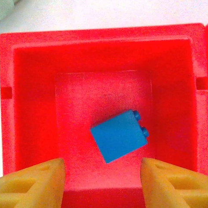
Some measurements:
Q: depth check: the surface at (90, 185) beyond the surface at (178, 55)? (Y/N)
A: Y.
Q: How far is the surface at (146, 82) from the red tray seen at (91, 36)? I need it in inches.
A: Straight line: 3.5 inches.
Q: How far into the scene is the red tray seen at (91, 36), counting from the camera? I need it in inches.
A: Depth: 3.8 inches.
